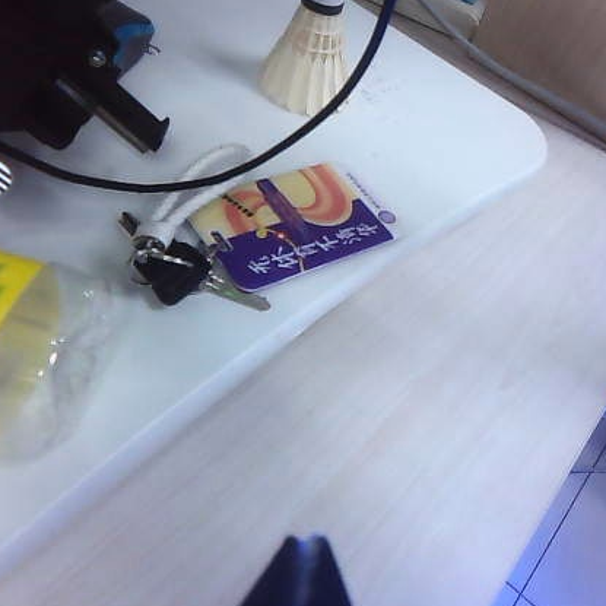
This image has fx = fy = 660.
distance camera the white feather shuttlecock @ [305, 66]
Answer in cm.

It's 41.0 cm away.

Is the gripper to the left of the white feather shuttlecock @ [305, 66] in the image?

No.

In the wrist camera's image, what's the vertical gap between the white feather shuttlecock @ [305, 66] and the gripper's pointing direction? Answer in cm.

A correction of 0.2 cm up.

